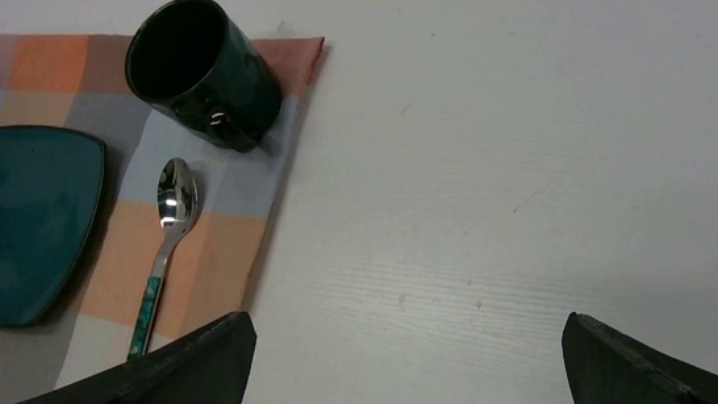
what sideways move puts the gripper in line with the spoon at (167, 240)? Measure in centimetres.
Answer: left 19
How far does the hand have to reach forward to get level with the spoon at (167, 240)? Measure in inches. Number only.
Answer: 8
